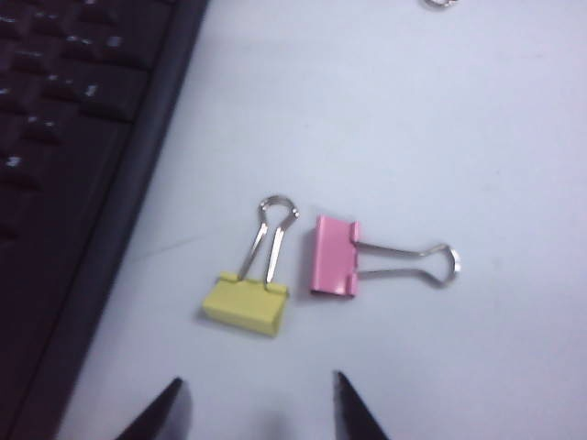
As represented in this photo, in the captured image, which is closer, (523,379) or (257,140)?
(523,379)

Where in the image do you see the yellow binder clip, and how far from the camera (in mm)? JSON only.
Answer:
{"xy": [244, 303], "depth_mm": 137}

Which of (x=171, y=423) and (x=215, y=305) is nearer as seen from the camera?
(x=171, y=423)

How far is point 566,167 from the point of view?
140 millimetres

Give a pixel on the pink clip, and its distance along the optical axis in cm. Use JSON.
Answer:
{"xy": [334, 257], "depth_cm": 13.7}

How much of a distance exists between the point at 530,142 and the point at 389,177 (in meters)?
0.05

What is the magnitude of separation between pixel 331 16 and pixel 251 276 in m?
0.12

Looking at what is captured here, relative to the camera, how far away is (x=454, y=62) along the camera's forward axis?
0.16 meters

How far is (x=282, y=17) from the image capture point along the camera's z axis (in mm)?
182

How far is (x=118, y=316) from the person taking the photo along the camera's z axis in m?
0.15

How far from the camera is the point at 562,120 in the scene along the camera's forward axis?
14.6cm

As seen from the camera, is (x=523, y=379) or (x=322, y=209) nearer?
(x=523, y=379)

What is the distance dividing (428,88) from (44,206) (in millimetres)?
144

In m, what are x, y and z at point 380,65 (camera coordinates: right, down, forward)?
(0.031, -0.062, 0.166)

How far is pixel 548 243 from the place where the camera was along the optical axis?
0.13 metres

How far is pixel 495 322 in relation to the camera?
128 millimetres

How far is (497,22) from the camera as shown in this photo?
16.3cm

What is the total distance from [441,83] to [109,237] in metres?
0.13

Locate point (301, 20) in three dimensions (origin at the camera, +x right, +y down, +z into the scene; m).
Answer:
(0.000, -0.086, 0.180)
